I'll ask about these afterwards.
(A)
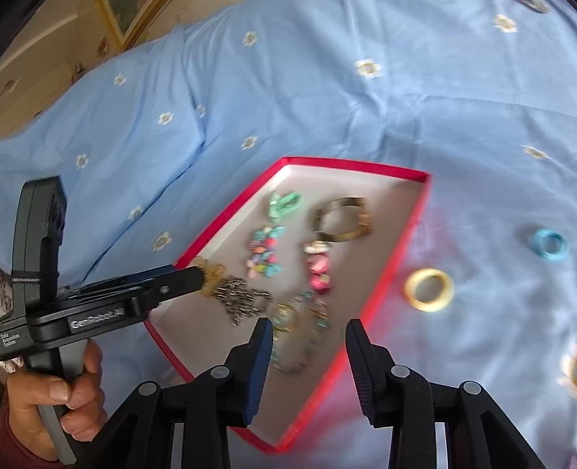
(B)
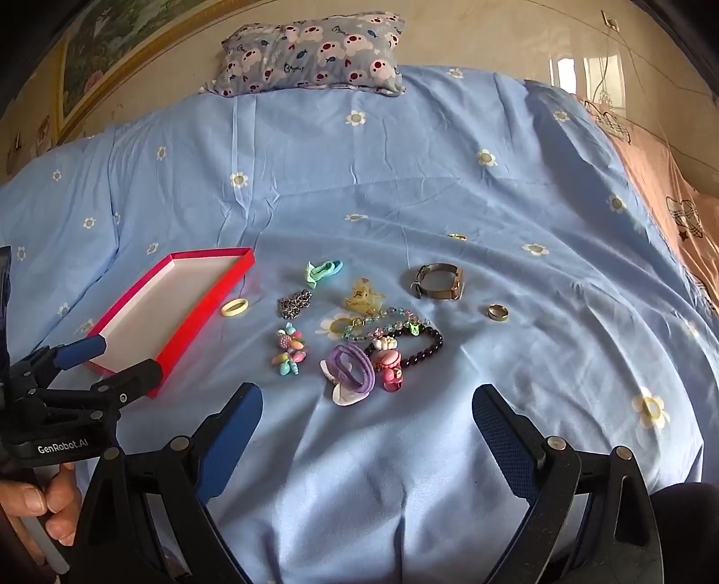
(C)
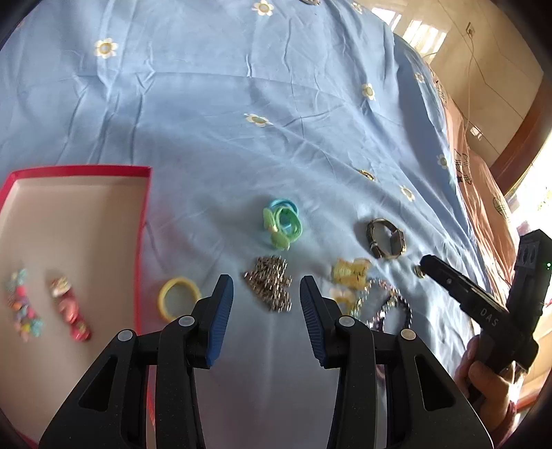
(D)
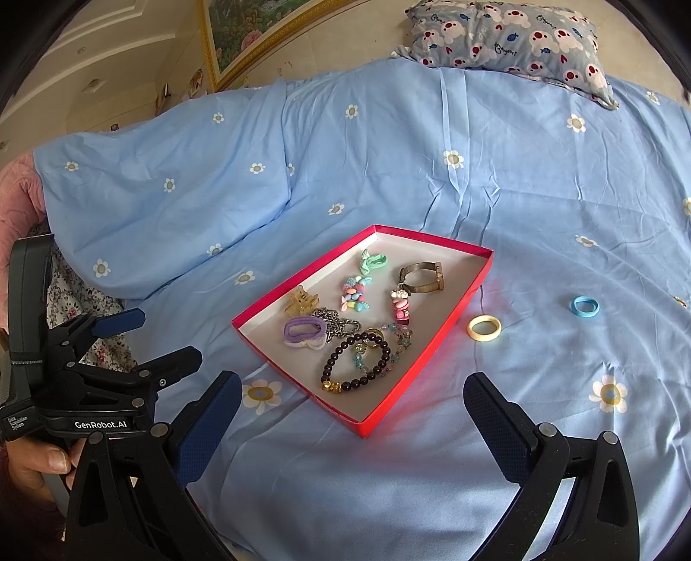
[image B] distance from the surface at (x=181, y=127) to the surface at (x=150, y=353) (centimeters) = 67.5
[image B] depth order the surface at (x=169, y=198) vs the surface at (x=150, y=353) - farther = surface at (x=169, y=198)
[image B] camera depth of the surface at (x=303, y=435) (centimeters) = 16.9
